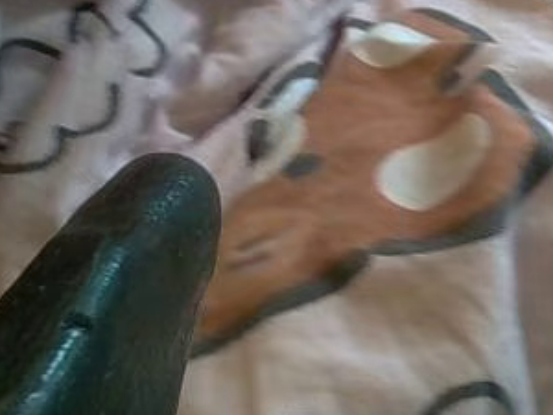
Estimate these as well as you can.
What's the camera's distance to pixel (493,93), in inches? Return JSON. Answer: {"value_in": 10.7}
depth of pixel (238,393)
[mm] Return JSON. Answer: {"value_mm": 218}
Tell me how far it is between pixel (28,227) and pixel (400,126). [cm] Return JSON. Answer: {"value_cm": 16.0}
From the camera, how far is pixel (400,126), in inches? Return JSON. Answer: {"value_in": 11.6}
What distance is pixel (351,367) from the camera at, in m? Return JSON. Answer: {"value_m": 0.215}
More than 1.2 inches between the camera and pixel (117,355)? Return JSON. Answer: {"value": true}
